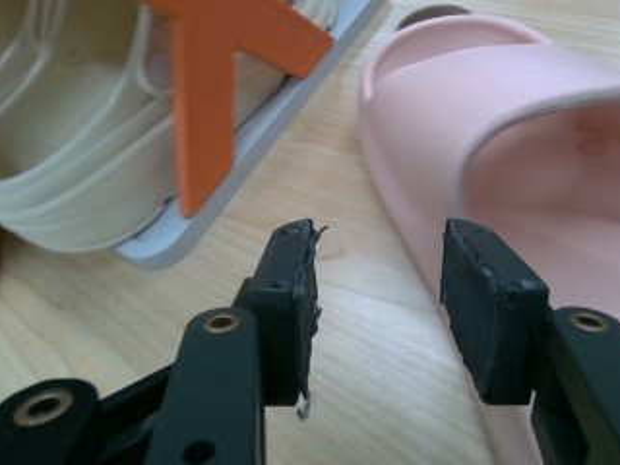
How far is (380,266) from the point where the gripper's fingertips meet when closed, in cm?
7.7

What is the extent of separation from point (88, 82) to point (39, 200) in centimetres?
8.6

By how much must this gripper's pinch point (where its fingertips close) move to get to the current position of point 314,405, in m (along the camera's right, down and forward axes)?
(-0.016, 0.059, 0.053)

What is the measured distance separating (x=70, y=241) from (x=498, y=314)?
0.664ft

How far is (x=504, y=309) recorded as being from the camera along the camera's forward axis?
0.228ft

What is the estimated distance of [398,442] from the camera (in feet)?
0.484

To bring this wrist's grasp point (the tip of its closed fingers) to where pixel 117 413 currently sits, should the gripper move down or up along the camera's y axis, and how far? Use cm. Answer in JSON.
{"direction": "down", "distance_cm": 1.9}

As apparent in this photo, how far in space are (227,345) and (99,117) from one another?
162 millimetres

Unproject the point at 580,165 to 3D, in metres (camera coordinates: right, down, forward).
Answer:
(0.112, -0.028, 0.165)

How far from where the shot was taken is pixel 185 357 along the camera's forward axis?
0.066 meters

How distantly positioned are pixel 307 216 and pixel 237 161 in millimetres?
52

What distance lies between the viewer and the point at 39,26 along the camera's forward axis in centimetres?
24.2

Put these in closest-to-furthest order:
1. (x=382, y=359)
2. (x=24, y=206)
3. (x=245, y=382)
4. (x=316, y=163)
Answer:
(x=245, y=382)
(x=382, y=359)
(x=24, y=206)
(x=316, y=163)

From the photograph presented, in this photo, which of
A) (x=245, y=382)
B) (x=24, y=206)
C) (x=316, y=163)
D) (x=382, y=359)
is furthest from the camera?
(x=316, y=163)

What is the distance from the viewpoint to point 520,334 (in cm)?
7.1

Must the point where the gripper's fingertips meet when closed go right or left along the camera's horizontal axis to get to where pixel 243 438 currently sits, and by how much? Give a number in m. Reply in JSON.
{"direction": "left", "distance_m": 0.026}

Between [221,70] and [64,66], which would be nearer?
[221,70]

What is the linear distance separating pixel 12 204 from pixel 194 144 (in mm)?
81

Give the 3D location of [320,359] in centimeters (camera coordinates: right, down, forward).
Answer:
(0.5, 5.2, 17.3)

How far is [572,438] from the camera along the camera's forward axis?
59 mm

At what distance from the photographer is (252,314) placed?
2.96 inches

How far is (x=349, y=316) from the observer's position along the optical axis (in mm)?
178

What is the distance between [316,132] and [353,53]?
71mm

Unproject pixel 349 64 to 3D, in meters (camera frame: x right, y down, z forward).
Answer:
(0.026, -0.107, 0.267)

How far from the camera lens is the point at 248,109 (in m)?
0.243

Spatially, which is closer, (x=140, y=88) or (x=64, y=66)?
(x=140, y=88)

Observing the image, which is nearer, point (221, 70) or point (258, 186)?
point (221, 70)
